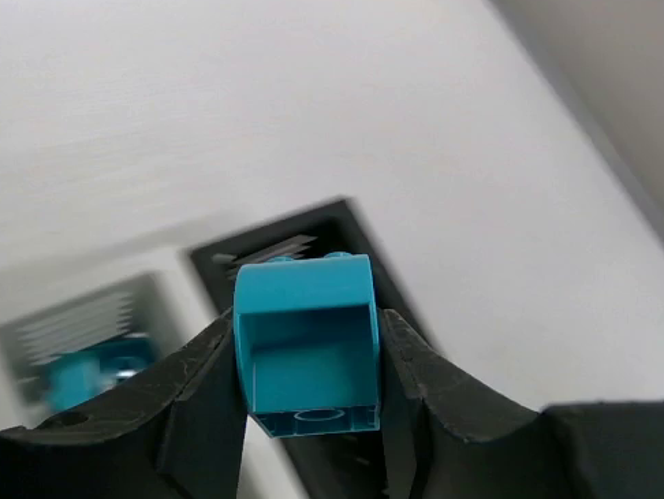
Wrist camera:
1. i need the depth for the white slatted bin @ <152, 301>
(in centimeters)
29.0
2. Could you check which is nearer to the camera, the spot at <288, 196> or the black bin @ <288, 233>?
black bin @ <288, 233>
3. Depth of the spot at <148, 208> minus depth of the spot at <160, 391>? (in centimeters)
31.8
